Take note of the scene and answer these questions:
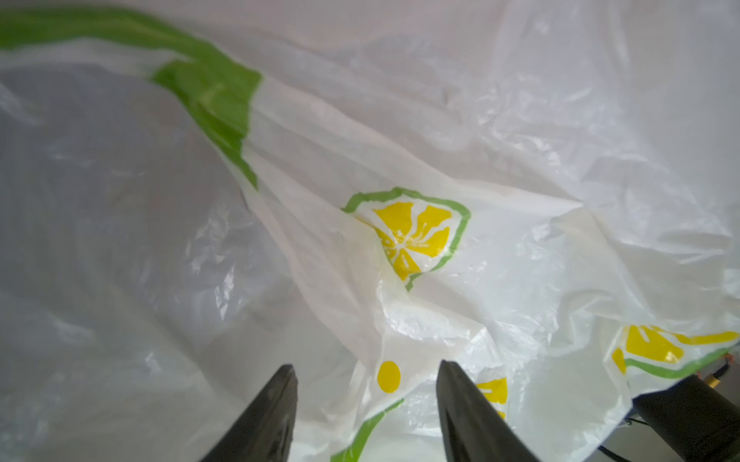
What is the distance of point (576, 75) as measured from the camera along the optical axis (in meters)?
0.093

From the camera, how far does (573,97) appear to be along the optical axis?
3.77 inches

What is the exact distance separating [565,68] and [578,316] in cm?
12.5

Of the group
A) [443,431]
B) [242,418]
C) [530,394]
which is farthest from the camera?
[530,394]

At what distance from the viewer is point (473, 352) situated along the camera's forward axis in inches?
5.70

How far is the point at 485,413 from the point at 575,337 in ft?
0.406

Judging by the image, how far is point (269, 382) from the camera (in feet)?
0.256

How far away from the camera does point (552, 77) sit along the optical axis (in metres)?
0.092

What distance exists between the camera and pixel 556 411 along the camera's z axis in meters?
0.165

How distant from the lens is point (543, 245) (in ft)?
0.434

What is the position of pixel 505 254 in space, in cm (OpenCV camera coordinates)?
(7.2, 1.2, 13.6)

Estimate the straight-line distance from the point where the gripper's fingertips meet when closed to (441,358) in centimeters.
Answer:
5.7

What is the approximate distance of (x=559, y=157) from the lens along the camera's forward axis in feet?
0.345

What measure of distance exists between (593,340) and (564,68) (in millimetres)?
142

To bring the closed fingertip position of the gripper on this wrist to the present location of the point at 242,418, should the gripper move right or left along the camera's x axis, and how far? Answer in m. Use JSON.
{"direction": "left", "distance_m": 0.033}

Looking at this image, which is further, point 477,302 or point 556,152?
point 477,302

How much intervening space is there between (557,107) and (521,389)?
167mm

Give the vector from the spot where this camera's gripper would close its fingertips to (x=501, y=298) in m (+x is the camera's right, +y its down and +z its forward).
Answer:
(0.075, -0.014, 0.053)

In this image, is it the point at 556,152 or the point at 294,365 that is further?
the point at 294,365

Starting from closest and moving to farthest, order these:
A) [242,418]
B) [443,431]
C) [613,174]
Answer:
[242,418] < [443,431] < [613,174]

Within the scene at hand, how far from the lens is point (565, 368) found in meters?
0.161

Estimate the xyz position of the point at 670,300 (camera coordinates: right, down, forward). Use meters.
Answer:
(0.171, 0.038, 0.146)

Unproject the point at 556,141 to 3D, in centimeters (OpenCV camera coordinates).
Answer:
(7.4, -3.3, 10.2)

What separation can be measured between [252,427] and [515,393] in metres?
0.182

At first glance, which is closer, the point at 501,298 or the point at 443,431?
the point at 443,431

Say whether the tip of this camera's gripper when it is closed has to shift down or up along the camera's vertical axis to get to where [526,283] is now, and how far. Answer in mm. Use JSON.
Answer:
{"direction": "up", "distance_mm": 22}

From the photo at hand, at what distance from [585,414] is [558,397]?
1.4 cm
